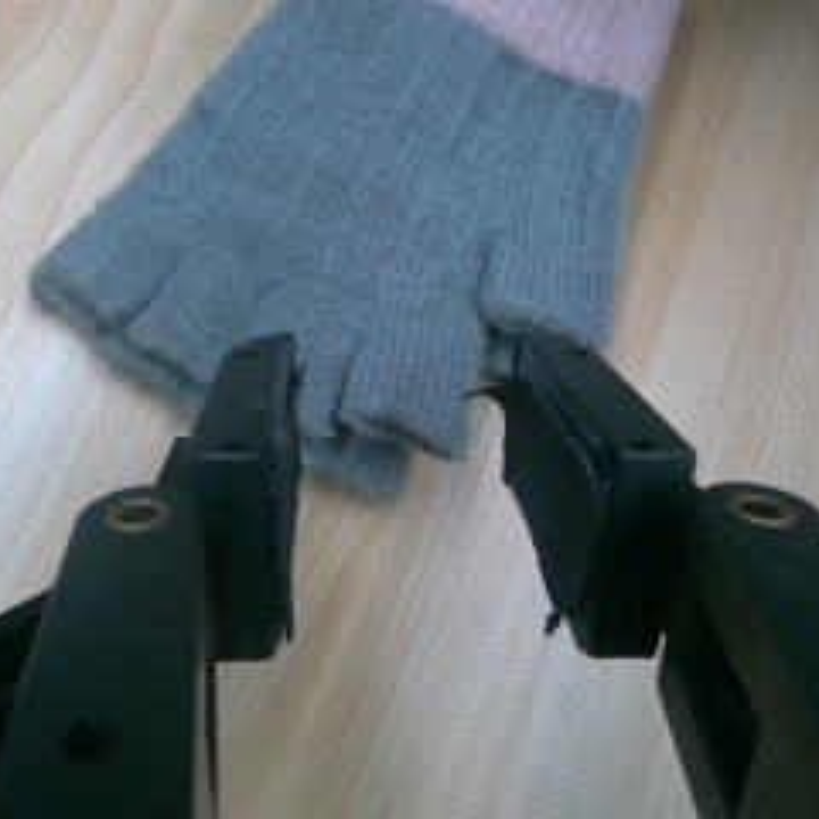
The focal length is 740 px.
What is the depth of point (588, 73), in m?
0.17
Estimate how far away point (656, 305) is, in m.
0.18
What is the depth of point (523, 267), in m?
0.16
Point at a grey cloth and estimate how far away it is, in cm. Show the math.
Pixel: (366, 206)
Edges: (210, 84), (491, 342)
Size in the image = sqrt((491 - 210)**2 + (342 - 84)**2) = 381 px
Physical size ~ 8.9 cm
Distance from the camera = focal length * physical size / size in the image = 740 * 8.9 / 381 = 17.3 cm
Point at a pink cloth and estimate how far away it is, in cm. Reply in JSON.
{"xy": [598, 42], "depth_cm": 17.0}
